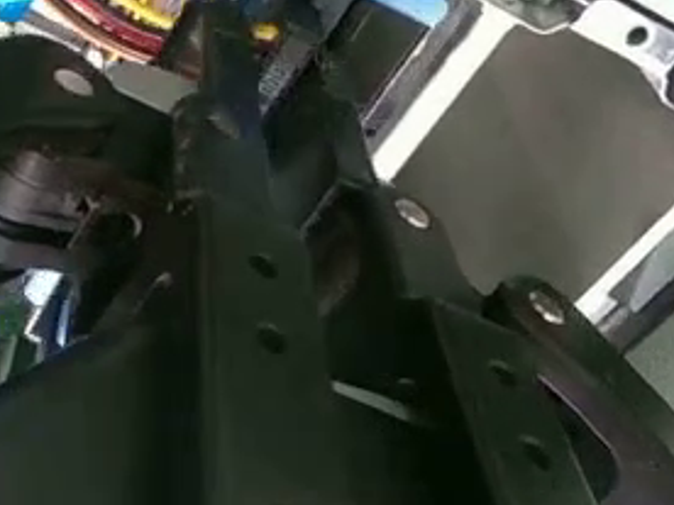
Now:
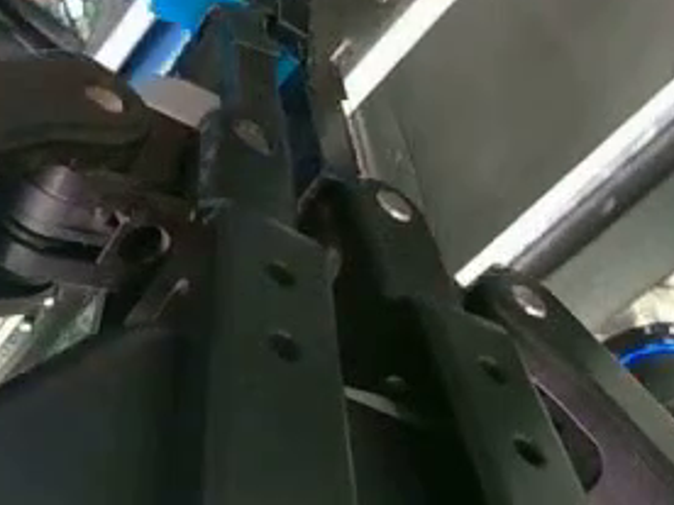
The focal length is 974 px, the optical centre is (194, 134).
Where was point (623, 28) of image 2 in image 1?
[587, 182]
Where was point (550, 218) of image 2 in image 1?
hidden
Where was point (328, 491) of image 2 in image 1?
on the gripper
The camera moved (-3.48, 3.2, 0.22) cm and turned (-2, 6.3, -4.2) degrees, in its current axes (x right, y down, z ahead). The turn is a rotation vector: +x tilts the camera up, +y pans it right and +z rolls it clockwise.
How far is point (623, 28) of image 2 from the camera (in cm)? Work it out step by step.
Match in image 1: (587, 182)
Lens distortion: small
Corrected for the turn = (587, 182) rotated by (2, -6.3, 4.2) degrees = (464, 171)
Disparity in x = 464 - 623 = -159 px
Pixels from centre = 464 - 194 = 270 px
Depth = (focal length · move right - pixels from centre · move ahead) / disparity = (974 · (-3.48) - 270 · 0.22) / (-159) = (-3389.52 - 59.4) / (-159) = -3448.92 / (-159) = 21.7 cm
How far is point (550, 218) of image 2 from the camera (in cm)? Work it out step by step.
Match in image 1: hidden, so can't triangulate
Depth by eye ≈ 18.2 cm
